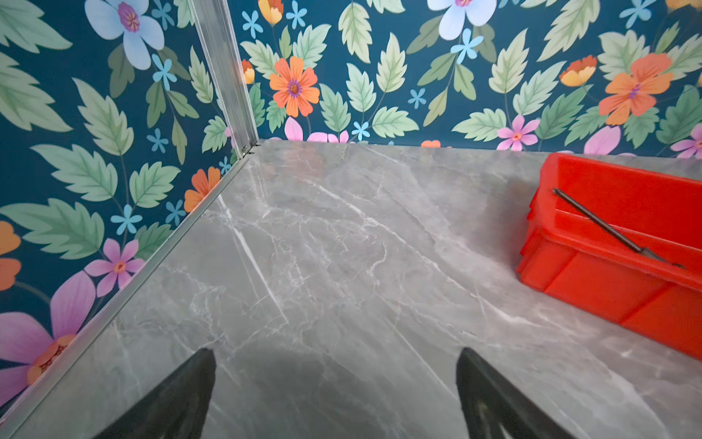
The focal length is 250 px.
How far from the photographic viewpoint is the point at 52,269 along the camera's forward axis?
0.22 metres

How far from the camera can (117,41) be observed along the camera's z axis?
25.8 cm

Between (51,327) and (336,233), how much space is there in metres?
0.27

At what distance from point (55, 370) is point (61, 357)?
0.01m

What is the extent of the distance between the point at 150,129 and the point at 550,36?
532 mm

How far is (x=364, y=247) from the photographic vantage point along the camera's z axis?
25.6 cm

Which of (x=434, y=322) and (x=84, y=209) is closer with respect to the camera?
(x=434, y=322)

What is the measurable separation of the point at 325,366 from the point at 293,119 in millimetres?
404

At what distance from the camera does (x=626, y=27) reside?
31.2 centimetres

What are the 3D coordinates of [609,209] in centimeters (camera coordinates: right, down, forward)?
(30.5, -1.3, 27.7)

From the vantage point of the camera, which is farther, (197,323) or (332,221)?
(332,221)

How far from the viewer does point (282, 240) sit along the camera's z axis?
27.0 centimetres

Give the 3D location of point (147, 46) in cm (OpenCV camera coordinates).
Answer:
(-22.7, -19.3, 28.8)

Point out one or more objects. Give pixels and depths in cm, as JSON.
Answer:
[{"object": "bin", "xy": [607, 300], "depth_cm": 17.7}, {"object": "shaft", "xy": [607, 228], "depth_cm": 19.2}]

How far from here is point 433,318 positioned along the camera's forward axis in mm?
196

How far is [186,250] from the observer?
27.6 centimetres

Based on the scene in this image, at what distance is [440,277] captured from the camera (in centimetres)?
22.4

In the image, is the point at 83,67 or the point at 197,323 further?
the point at 83,67
